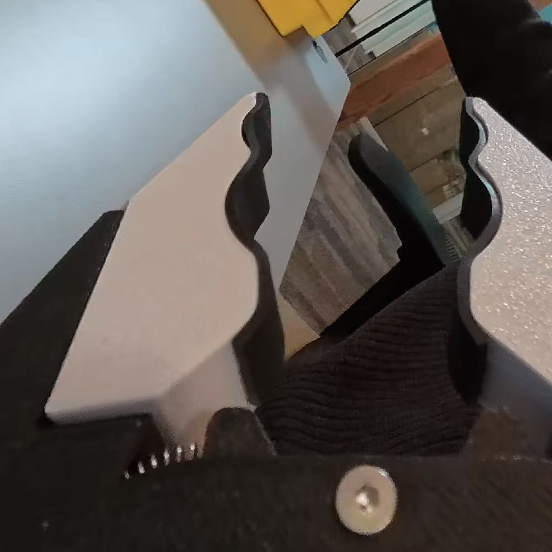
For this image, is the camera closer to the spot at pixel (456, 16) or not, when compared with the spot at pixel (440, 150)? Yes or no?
yes

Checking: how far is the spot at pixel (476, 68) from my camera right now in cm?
~49.9 cm

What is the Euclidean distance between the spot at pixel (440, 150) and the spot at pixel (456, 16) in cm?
~423.9 cm

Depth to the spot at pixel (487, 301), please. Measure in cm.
~7.4 cm

